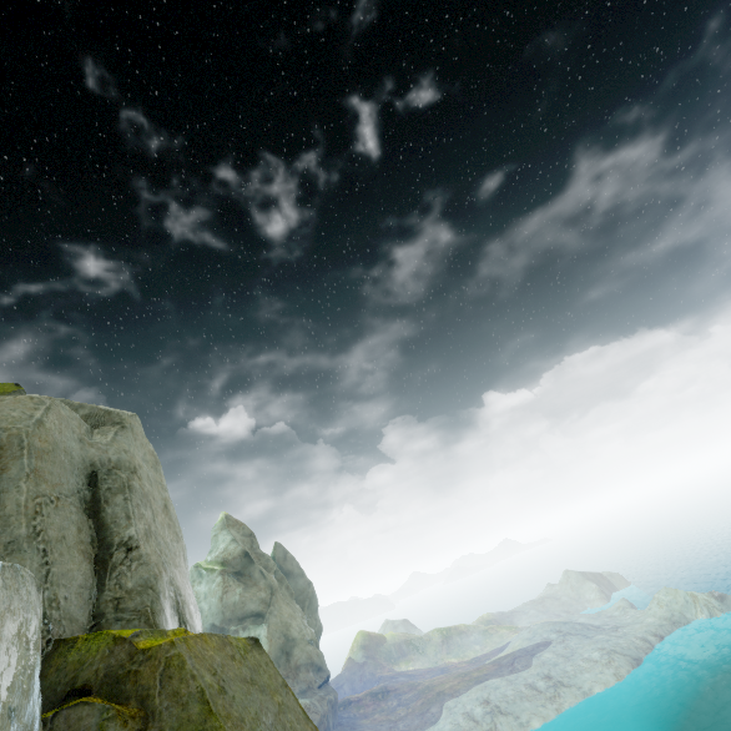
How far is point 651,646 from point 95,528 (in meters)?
59.9

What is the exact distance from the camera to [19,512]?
28.7ft

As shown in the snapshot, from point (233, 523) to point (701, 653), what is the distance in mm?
62502

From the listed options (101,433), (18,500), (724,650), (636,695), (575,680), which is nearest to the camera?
(18,500)

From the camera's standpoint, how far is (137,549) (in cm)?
1115

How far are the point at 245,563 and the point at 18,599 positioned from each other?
2238 inches

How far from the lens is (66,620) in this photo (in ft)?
28.7

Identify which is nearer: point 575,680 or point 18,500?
point 18,500

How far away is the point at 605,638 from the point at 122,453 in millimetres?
59712

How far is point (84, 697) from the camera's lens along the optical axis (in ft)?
21.0

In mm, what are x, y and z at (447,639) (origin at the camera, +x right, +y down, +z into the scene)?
(14154, 47636, 67390)

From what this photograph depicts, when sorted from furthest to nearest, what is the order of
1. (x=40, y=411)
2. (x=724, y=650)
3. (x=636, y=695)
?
(x=724, y=650) → (x=636, y=695) → (x=40, y=411)

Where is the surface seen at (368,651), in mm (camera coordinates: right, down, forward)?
(567, 49434, 67057)

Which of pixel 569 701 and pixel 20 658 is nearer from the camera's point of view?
pixel 20 658

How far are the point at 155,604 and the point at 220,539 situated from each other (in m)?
53.5

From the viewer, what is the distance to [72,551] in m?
9.73

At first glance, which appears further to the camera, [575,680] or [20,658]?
[575,680]

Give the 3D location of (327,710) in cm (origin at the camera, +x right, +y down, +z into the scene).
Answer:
(-399, 3650, 4103)

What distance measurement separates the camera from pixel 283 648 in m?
47.0

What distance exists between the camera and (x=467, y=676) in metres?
48.3

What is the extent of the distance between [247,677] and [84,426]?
9.13 metres

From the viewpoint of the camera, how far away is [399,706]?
4725 cm

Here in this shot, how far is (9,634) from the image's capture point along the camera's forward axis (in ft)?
15.1
